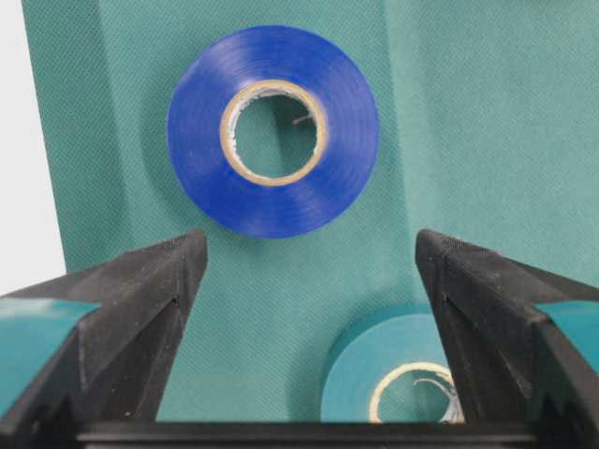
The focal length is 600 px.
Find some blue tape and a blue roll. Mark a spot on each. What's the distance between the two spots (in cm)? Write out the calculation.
Blue tape: pixel (398, 336), depth ~ 21.4 cm
Blue roll: pixel (260, 61), depth ~ 20.7 cm
Difference in the image plane ~ 10.9 cm
Depth difference = 21.4 - 20.7 = 0.7 cm
Straight-line distance = sqrt(difference in the image plane**2 + depth difference**2) = sqrt(10.9**2 + 0.7**2) = 10.9 cm
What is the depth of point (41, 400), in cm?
8.9
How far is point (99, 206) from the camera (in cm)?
22.5
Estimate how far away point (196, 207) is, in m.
0.23
